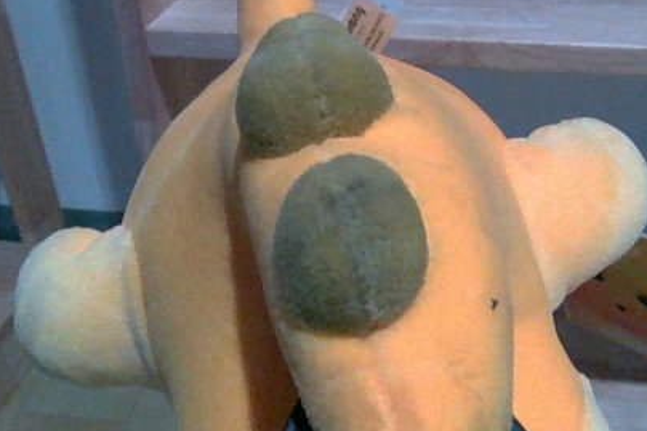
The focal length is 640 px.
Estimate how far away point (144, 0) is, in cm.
36.9
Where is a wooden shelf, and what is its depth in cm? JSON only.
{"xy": [615, 31], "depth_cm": 35.9}
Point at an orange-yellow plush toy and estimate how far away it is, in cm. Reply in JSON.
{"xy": [359, 273], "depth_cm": 6.3}
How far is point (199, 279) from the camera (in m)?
0.119
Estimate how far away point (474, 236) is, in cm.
7.3
